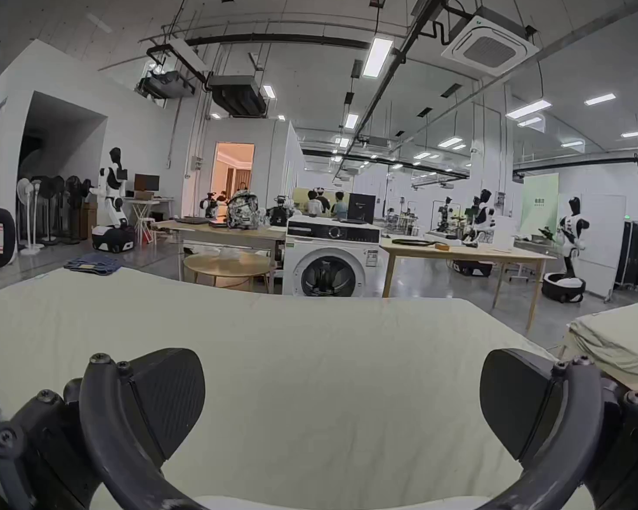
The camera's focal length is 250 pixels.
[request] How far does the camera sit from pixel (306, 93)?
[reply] approximately 7.97 m
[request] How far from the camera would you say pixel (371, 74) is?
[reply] approximately 3.58 m
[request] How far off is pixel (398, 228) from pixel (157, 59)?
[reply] approximately 8.15 m
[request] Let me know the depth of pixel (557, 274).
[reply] approximately 2.58 m
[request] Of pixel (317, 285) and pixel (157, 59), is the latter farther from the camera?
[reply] yes
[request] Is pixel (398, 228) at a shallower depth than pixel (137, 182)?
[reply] no
